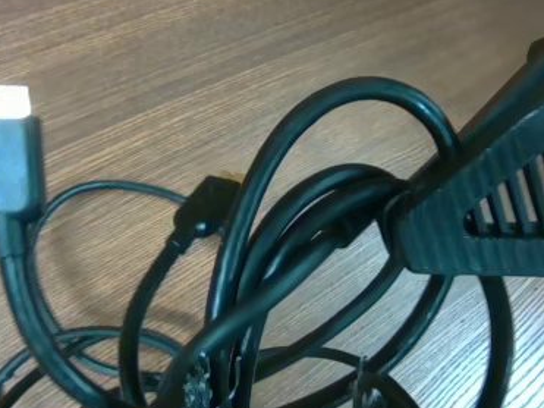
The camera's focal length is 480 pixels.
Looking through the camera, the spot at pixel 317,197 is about 0.107 m away.
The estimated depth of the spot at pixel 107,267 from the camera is 0.295 m.
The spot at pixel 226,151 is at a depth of 0.344 m.
